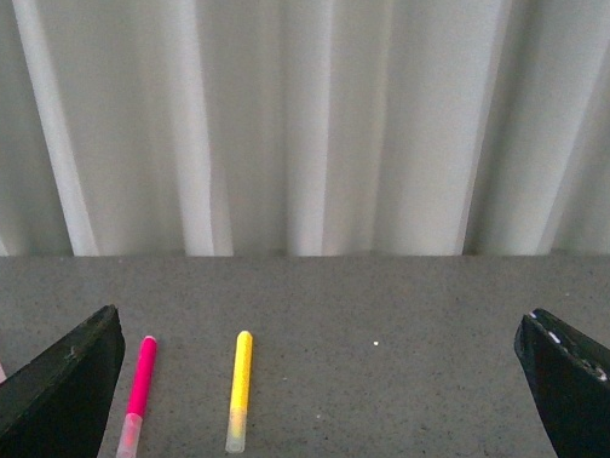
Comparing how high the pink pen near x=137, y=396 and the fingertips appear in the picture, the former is lower.
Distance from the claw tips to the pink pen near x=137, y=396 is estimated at 0.379 m.
